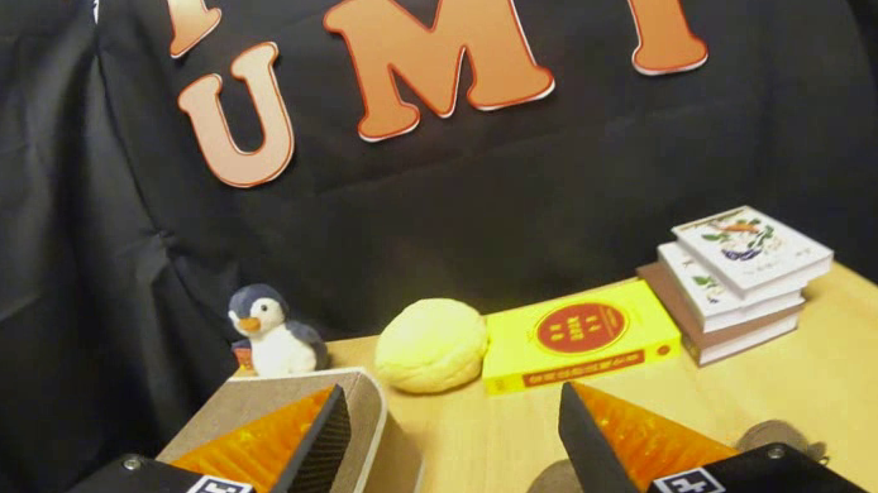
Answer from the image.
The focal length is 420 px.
Relative to the toy penguin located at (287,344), the yellow book is on the right in the image.
The bumpy yellow ball, when compared with the yellow book in the photo, sits on the left.
